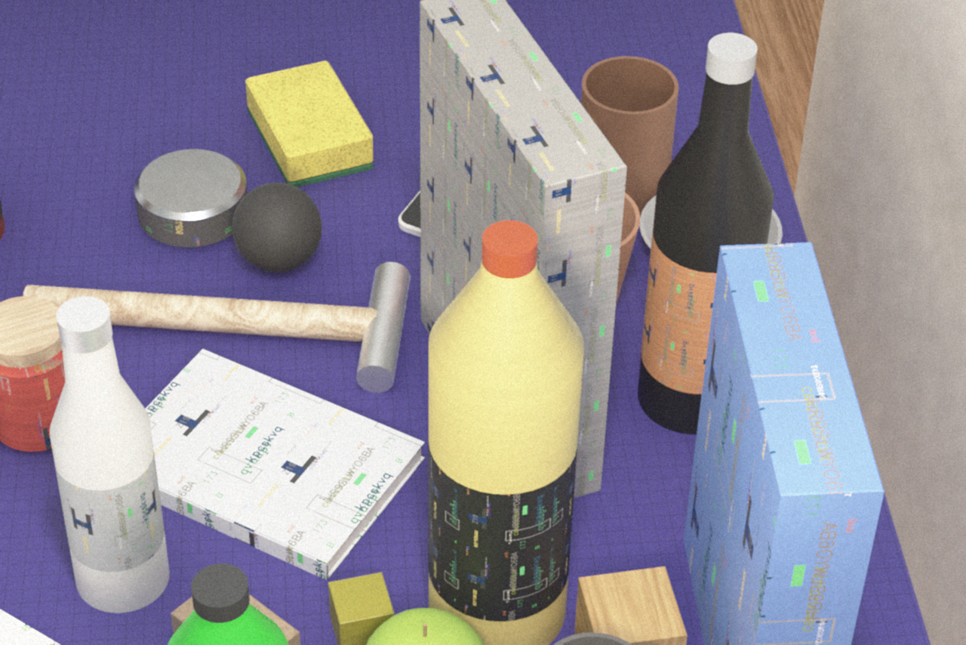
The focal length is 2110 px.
Q1. Tell me the distance between the camera and the jar at pixel [29, 371]. In metres, please.
A1. Around 1.4 metres.

Q2. Please verify whether the lens is less than 2 metres from the book at pixel [274, 462].
A2. Yes.

Q3. Work out how far the bottle at pixel [106, 469] is from the camera's viewpoint. In metres, please.
A3. Around 1.3 metres.

Q4. Give the range difference of point [79, 575] relative to point [194, 614]. In metres, please.
A4. Around 0.2 metres.

Q5. Give me the depth of point [525, 368]. In metres, please.
A5. Around 1.2 metres.

